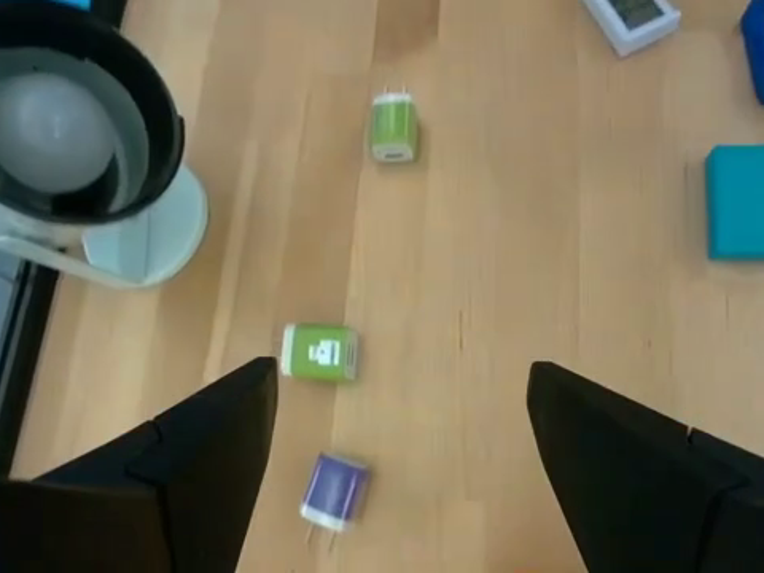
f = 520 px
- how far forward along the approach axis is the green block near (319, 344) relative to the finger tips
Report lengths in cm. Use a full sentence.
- For the fingertips to be even with the green block near (319, 344), the arm must advance 17.2 centimetres.
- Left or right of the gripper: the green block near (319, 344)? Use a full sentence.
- Relative to the gripper, the green block near (319, 344) is on the left.
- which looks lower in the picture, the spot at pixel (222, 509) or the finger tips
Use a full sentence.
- In the picture, the spot at pixel (222, 509) appears lower than the finger tips.
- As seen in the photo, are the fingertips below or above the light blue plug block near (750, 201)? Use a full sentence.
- In the photo, the fingertips are below the light blue plug block near (750, 201).
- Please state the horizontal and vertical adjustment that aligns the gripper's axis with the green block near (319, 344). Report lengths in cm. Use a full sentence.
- In the tool frame, pointing the fingers straight at the green block near (319, 344) calls for a shift of 3.0 centimetres to the left and 7.4 centimetres down.
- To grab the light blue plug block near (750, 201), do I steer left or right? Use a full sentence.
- To bring the tool in line with the light blue plug block near (750, 201), nudge it right.
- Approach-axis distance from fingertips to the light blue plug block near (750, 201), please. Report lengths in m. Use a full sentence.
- Measured along the approach axis, the fingertips are short of the light blue plug block near (750, 201) by 0.174 metres.
